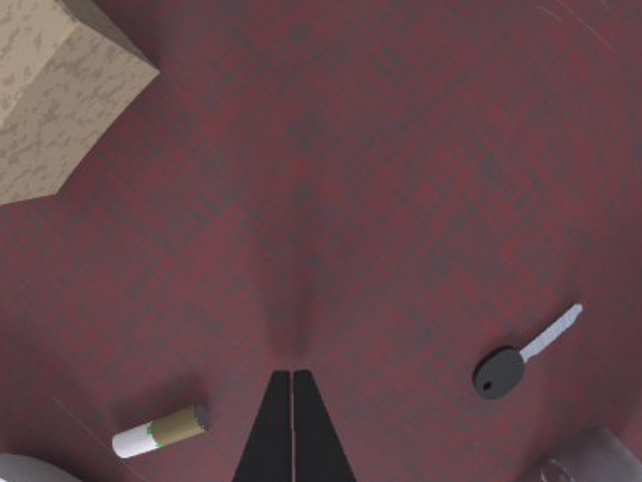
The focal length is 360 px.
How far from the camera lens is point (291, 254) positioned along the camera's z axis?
0.11 metres

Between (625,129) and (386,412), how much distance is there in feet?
0.49

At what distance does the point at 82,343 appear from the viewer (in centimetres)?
10.9

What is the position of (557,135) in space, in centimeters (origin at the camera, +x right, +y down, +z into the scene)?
(8.5, -3.7, 10.7)

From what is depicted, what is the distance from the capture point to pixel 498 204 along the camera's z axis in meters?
0.11

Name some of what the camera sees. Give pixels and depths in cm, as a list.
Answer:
- battery [162, 431]: 10.8 cm
- key [512, 360]: 12.0 cm

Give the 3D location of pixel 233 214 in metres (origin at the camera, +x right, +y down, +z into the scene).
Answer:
(-0.026, -0.008, 0.104)

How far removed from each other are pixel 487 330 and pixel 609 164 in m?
0.08

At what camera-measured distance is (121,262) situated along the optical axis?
0.343ft

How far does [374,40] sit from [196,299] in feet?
0.32

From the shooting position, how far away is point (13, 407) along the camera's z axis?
11.4cm

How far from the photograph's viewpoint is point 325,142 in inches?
4.02

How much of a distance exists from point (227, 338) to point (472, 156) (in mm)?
98

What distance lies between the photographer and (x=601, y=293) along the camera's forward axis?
122 millimetres

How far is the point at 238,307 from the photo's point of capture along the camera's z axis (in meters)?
0.11
